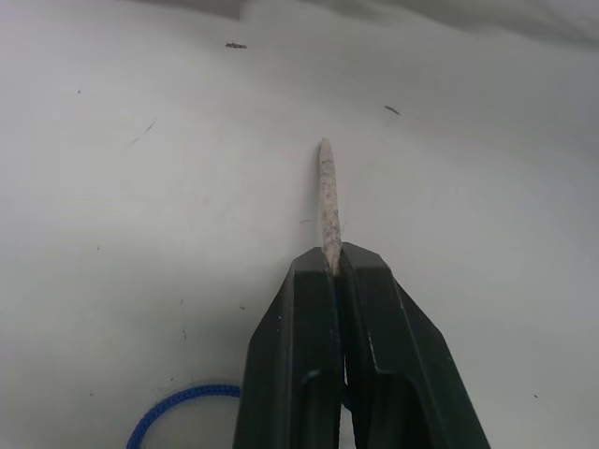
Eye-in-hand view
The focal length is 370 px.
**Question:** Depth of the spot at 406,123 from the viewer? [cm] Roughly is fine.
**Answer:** 13 cm

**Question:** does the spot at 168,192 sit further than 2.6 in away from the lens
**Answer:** yep

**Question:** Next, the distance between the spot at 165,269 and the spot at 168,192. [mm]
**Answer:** 23 mm

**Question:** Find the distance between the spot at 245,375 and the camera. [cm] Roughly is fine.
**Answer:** 6 cm

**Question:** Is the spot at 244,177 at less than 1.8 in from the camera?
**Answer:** nope

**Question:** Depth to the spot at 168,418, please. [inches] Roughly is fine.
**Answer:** 3 in

